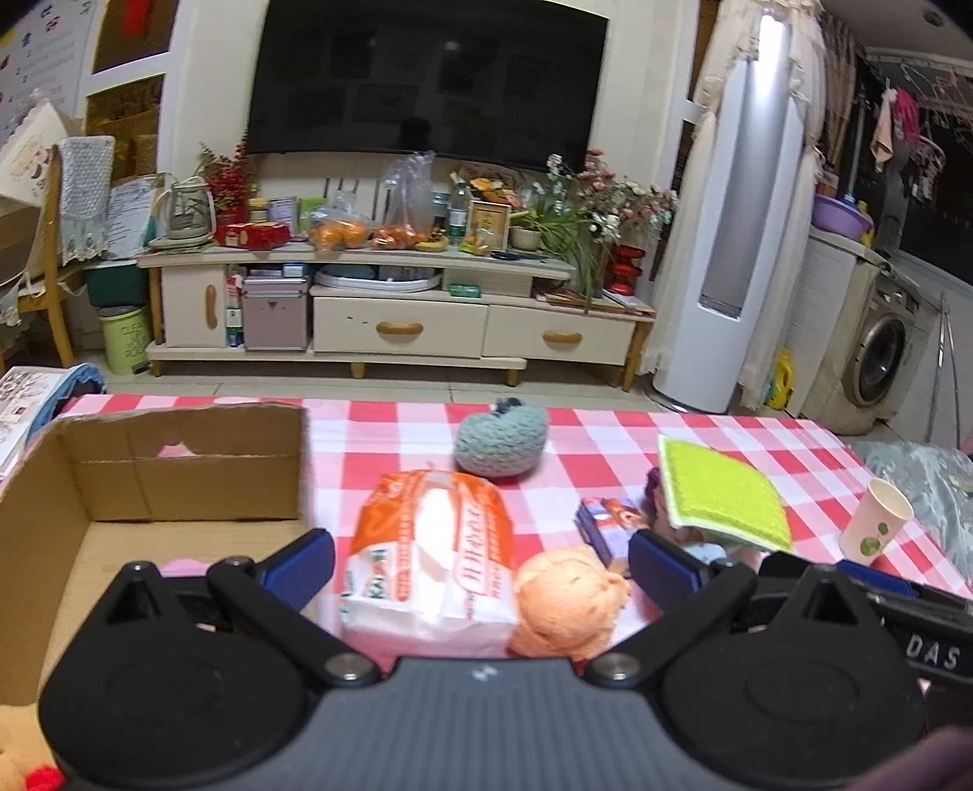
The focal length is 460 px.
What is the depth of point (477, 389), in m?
1.43
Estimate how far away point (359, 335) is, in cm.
128.3
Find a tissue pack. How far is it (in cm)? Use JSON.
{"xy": [429, 563], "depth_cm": 22.4}
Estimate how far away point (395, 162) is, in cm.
117.7
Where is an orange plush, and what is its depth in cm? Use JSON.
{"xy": [569, 599], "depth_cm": 22.9}
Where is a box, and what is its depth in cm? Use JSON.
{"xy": [122, 480], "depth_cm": 25.1}
